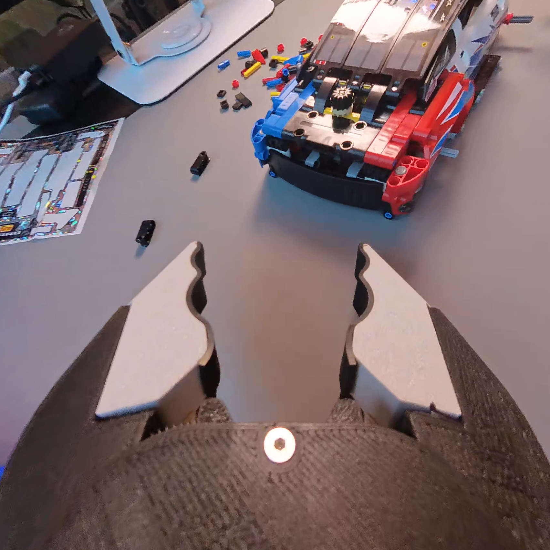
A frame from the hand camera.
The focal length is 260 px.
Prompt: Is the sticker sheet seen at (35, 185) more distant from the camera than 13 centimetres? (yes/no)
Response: yes

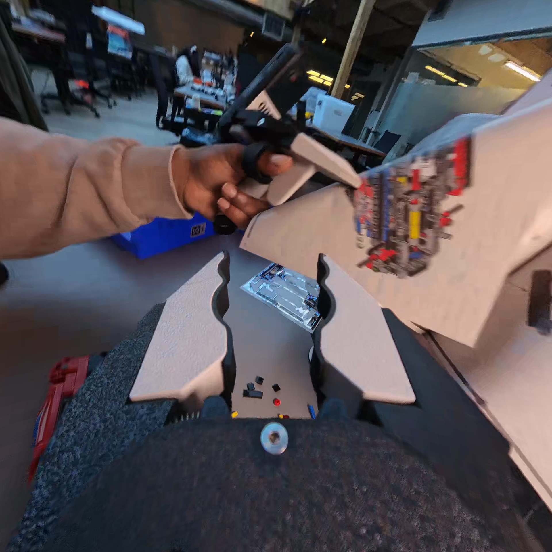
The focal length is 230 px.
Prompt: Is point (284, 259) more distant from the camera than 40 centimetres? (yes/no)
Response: no

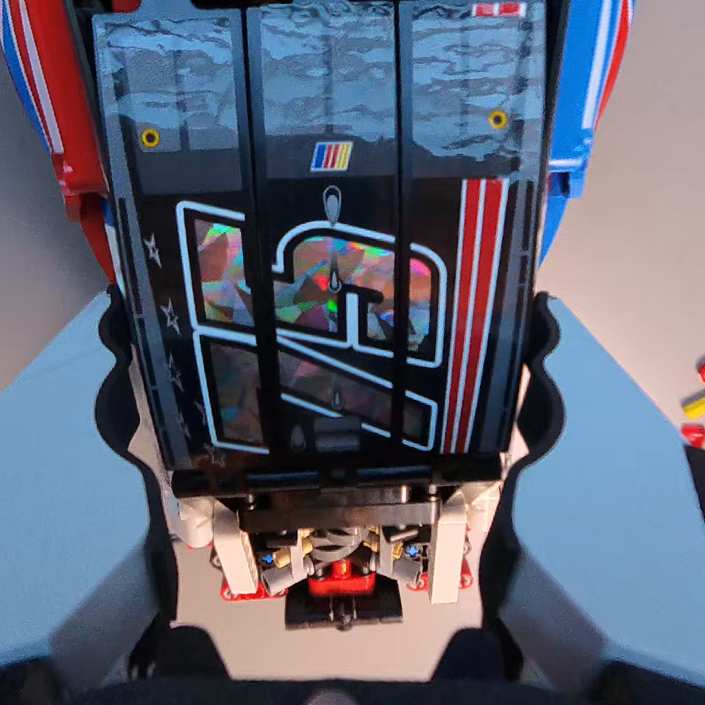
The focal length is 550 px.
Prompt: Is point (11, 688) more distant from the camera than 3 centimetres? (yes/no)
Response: yes

